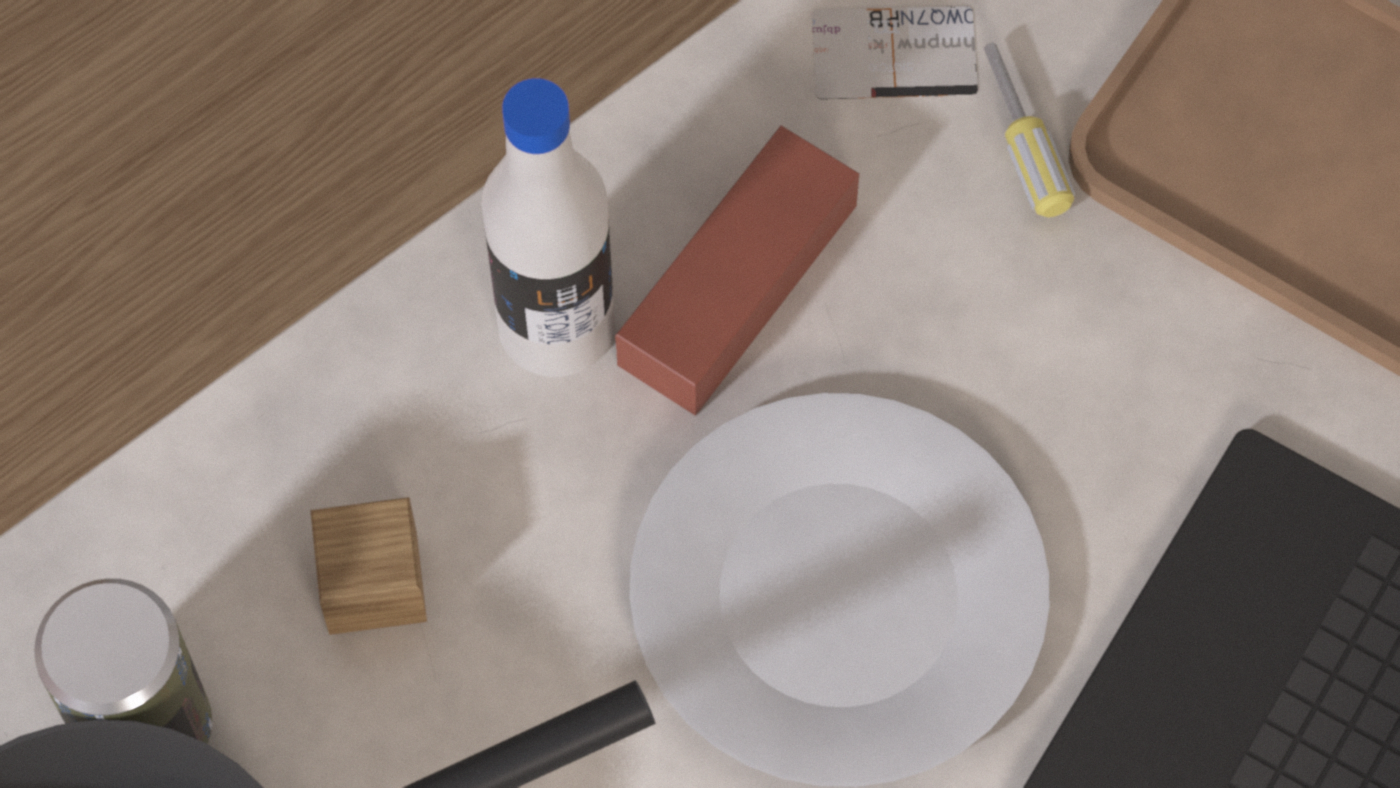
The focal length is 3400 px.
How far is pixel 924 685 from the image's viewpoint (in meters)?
1.663

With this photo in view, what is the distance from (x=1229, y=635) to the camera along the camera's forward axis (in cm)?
166.7

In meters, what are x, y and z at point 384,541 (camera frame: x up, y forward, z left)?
(-0.071, 1.648, 0.153)

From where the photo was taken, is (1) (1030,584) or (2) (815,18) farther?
(2) (815,18)

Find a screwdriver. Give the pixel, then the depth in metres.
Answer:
(1032,149), 1.765 metres

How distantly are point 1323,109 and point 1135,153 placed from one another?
10.4cm

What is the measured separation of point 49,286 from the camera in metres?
2.536

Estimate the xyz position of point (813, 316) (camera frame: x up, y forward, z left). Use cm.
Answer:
(4.0, 175.0, -5.8)

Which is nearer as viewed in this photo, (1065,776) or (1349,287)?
(1065,776)

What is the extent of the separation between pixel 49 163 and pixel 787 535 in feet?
3.479

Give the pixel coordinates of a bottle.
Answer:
(548, 239)

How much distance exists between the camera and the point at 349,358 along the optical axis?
5.712 feet

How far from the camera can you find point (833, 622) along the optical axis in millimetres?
1678

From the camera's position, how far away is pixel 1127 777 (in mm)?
1638

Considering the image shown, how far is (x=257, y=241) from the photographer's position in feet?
8.370

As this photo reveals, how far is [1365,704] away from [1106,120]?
0.344 metres

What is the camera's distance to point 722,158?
1.787 m

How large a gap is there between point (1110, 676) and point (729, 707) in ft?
0.611
